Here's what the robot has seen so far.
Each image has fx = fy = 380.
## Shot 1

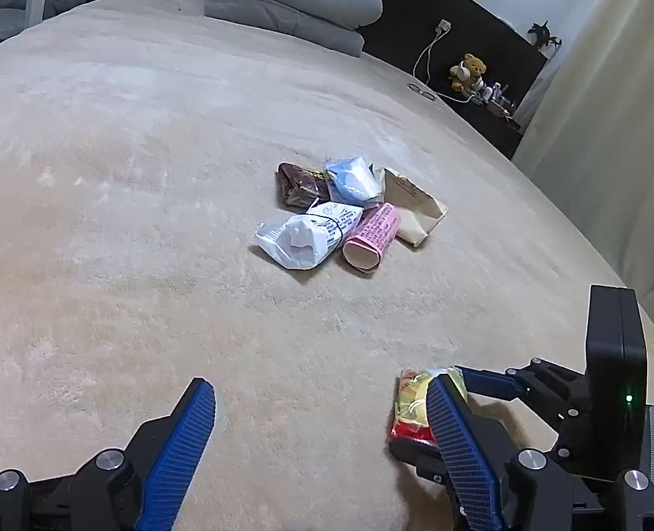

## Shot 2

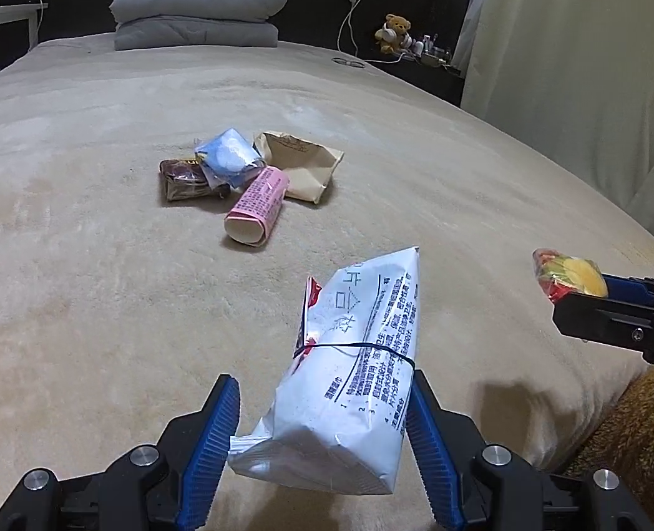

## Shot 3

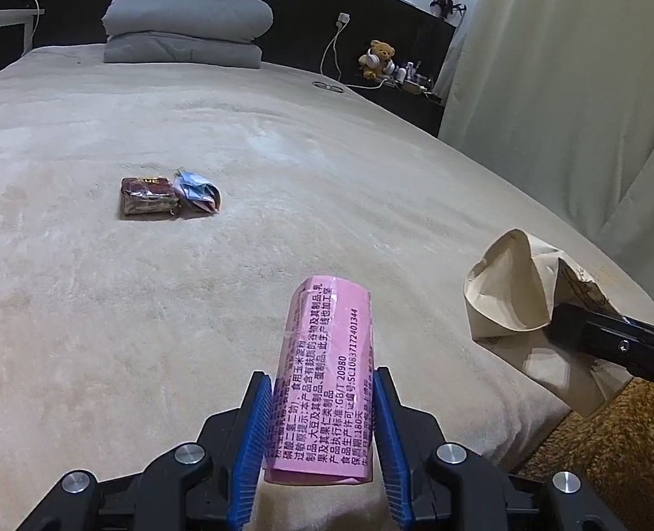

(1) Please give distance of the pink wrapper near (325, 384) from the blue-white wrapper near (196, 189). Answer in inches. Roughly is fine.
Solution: around 11 in
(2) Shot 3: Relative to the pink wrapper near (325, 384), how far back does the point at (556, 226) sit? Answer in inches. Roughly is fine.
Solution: around 26 in
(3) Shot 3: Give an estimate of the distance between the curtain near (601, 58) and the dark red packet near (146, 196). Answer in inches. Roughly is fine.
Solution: around 66 in
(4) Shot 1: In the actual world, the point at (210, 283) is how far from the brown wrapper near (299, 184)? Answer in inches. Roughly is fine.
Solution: around 5 in
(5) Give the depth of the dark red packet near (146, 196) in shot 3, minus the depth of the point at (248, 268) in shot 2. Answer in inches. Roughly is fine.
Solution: 2 in
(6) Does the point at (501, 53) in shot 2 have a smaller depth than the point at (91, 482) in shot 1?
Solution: no
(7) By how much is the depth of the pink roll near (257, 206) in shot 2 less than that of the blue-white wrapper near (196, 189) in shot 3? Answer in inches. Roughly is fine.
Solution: 3 in
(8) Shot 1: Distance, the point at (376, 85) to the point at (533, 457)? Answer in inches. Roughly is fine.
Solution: around 45 in
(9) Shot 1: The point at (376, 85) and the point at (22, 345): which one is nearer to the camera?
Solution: the point at (22, 345)
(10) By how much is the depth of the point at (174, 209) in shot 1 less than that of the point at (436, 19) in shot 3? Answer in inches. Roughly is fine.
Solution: 69 in
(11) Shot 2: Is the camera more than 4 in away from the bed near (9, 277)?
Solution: yes
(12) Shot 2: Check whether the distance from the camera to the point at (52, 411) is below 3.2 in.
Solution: no
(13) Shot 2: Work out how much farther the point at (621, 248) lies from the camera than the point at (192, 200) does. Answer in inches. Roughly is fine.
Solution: around 8 in
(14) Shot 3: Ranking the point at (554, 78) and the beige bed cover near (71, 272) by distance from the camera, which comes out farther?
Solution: the point at (554, 78)
